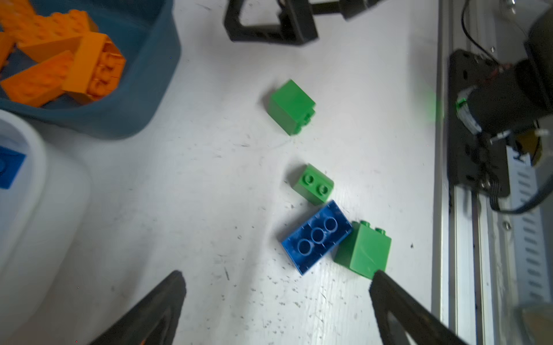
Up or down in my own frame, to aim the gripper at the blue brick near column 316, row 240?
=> down
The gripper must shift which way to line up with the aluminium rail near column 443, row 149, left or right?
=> right
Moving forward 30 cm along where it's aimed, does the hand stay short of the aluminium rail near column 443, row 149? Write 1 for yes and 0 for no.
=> 0
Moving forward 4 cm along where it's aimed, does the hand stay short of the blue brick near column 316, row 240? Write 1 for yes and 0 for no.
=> 1
